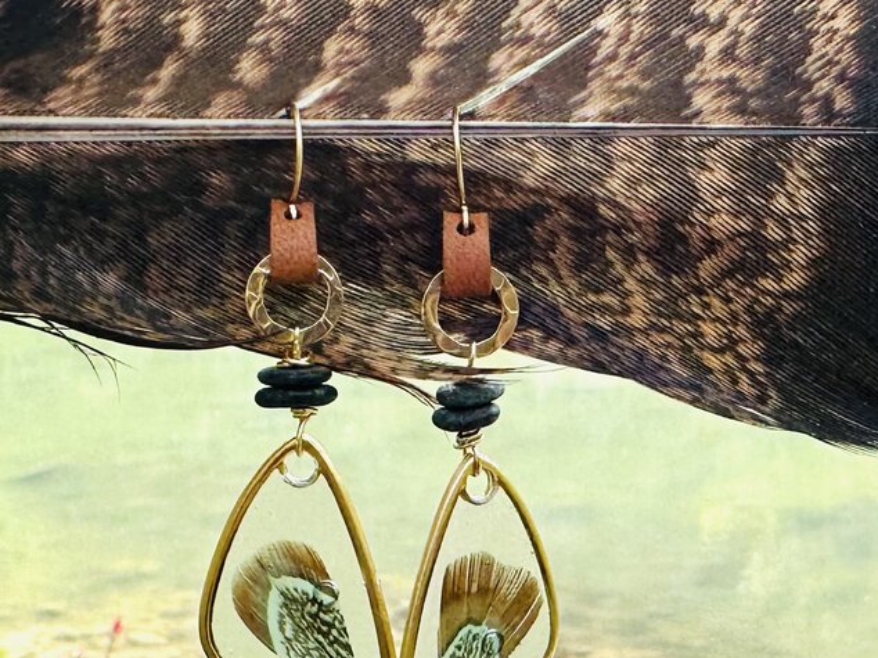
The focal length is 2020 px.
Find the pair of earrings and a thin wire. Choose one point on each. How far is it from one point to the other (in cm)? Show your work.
Pair of earrings: pixel (326, 561), depth ~ 20.5 cm
Thin wire: pixel (460, 169), depth ~ 19.6 cm
Difference across the image ~ 4.2 cm
Depth difference = 20.5 - 19.6 = 0.9 cm
Distance = sqrt(difference across the image**2 + depth difference**2) = sqrt(4.2**2 + 0.9**2) = 4.3 cm
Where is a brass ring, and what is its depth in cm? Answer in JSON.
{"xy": [295, 331], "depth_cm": 20.4}
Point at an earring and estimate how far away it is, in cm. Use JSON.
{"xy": [470, 540], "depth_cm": 20.4}
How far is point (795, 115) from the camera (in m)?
0.212
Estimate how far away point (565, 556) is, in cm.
24.4
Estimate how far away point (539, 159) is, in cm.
21.4
